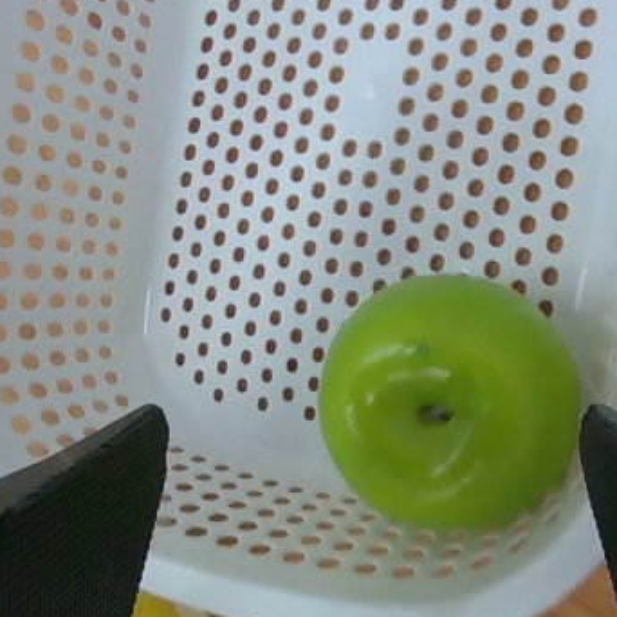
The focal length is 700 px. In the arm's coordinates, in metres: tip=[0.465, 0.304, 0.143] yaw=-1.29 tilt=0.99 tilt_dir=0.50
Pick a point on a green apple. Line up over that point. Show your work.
Green apple: pixel (450, 383)
Going straight down, the gripper lands at: (430, 419)
Error right in the image ~ 0.006 m
Error up in the image ~ 0.010 m
Image right, in the arm's axes = (cos(yaw), sin(yaw)) = (cos(-1.29), sin(-1.29)) = (0.277, -0.961)
Image up, in the arm's axes = (-sin(yaw), cos(yaw)) = (0.961, 0.277)
Move = error right * image right + error up * image up = 0.006 * (0.277, -0.961) + 0.010 * (0.961, 0.277) = (0.011, -0.003) m
New position = tip + move = (0.465, 0.304) + (0.011, -0.003) = (0.476, 0.301) m
Distance to move = sqrt(0.011**2 + (-0.003)**2) = 0.011 m
Lined up before moving (within 0.02 m)? 0.011 < 0.02, so yes
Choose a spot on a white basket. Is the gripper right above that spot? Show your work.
White basket: pixel (237, 116)
Going straight down, the gripper lands at: (430, 419)
Error right in the image ~ -0.100 m
Error up in the image ~ 0.125 m
Image right, in the arm's axes = (cos(yaw), sin(yaw)) = (cos(-1.29), sin(-1.29)) = (0.277, -0.961)
Image up, in the arm's axes = (-sin(yaw), cos(yaw)) = (0.961, 0.277)
Move = error right * image right + error up * image up = -0.100 * (0.277, -0.961) + 0.125 * (0.961, 0.277) = (0.092, 0.131) m
New position = tip + move = (0.465, 0.304) + (0.092, 0.131) = (0.557, 0.435) m
Distance to move = sqrt(0.092**2 + 0.131**2) = 0.160 m
Lined up (within 0.02 m)? 0.160 >= 0.02, so no
